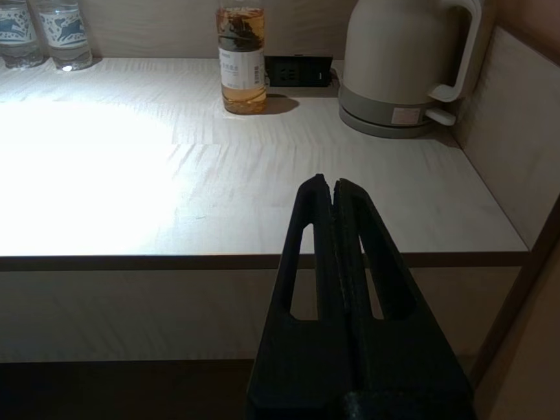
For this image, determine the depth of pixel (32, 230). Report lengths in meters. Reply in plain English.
Along the camera's viewing axis, pixel (32, 230) is 0.408 m out.
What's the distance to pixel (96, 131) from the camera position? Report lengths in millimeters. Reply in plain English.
Pixel (96, 131) appears at a camera distance of 560 mm.
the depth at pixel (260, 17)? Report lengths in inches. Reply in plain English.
Looking through the camera, pixel (260, 17) is about 21.0 in away.
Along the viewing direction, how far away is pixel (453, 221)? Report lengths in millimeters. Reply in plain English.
Pixel (453, 221) has a depth from the camera of 421 mm.
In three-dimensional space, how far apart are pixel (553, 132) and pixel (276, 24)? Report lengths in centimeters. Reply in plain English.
The distance from pixel (553, 132) to pixel (276, 24) is 53.5 cm.
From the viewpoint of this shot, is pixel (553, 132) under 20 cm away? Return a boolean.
False
